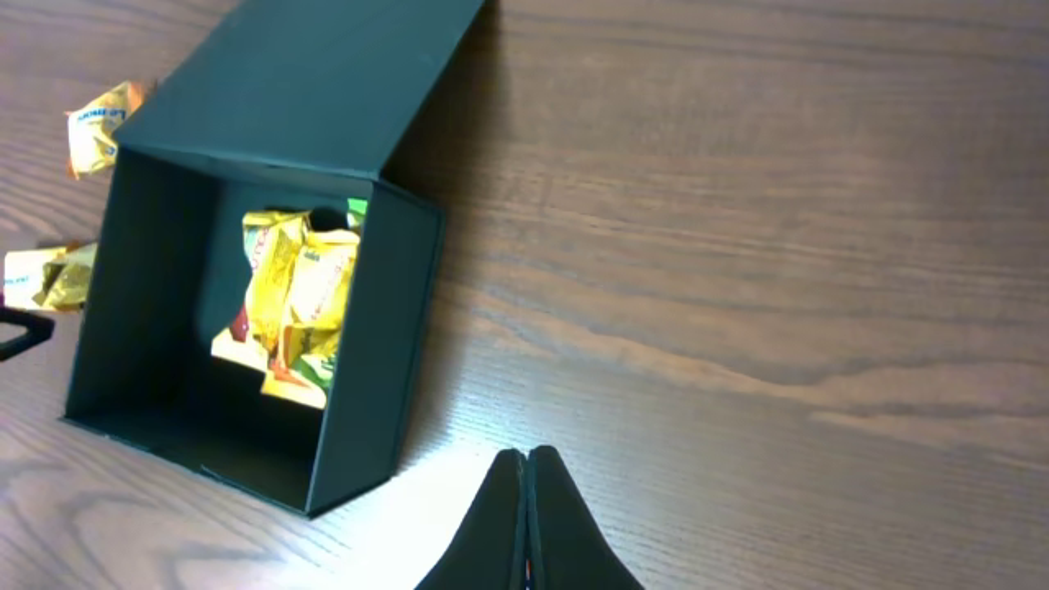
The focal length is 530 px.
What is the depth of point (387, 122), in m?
0.294
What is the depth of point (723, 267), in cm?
29.9
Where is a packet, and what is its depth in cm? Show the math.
Pixel: (107, 112)
Endpoints: (71, 174), (117, 85)
Span in the image = √((117 - 71)² + (174 - 85)²) = 100 px
Actual span ≈ 8.2 cm
Distance from the camera = focal length · actual span / span in the image = 530 · 8.2 / 100 = 43.5 cm
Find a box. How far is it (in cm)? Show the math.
Pixel: (267, 130)
Endpoints: (108, 204), (435, 265)
Span in the image = √((435 - 108)² + (265 - 204)²) = 333 px
Actual span ≈ 21.2 cm
Distance from the camera = focal length · actual span / span in the image = 530 · 21.2 / 333 = 33.7 cm
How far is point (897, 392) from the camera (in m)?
0.269
